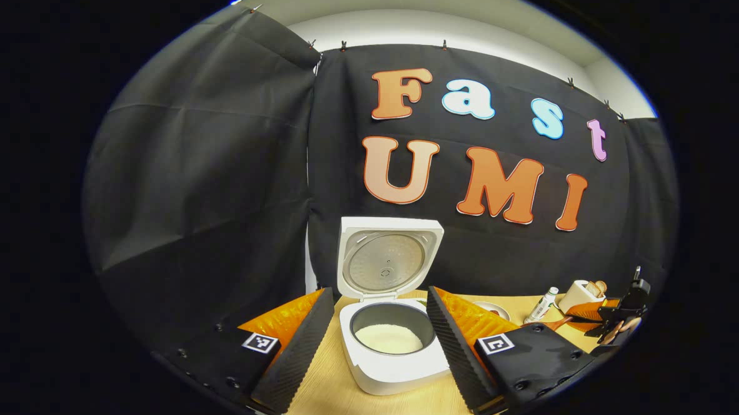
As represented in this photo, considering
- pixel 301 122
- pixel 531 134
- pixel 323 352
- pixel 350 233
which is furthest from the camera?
pixel 301 122

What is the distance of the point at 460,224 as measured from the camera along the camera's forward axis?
0.693 metres

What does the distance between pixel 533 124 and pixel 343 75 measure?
2.884 ft

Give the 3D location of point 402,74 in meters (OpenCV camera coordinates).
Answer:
(0.129, -0.646, 0.666)

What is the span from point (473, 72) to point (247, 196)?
1044 millimetres

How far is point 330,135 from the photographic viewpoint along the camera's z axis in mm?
830

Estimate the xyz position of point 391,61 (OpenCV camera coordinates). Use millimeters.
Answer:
(83, -751, 668)

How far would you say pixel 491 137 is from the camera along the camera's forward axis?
0.611 m

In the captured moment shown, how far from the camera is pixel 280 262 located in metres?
0.833

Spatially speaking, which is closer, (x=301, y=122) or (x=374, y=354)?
(x=374, y=354)

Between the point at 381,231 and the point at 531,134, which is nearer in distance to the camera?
the point at 381,231

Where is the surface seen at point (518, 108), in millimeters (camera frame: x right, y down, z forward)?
(594, -465, 540)

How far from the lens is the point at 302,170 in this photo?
88.3 cm

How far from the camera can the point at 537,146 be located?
542 mm

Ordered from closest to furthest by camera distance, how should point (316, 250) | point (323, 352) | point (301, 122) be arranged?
point (323, 352), point (301, 122), point (316, 250)

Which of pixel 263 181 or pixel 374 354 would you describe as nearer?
pixel 374 354

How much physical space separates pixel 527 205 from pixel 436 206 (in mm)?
376

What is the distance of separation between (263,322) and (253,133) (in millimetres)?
679

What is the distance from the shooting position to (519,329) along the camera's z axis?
0.181 feet

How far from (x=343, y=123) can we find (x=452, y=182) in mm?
545

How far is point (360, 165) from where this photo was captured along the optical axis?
0.822 m

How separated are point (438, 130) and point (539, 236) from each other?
63.9 cm

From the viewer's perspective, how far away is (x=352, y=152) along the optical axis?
83.8 cm
